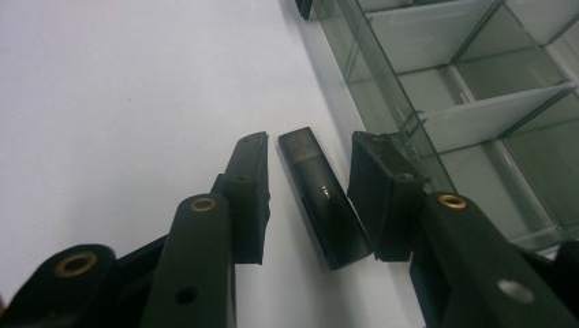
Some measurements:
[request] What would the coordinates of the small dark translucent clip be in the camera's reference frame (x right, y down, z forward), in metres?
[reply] (0.015, 0.014, 0.121)
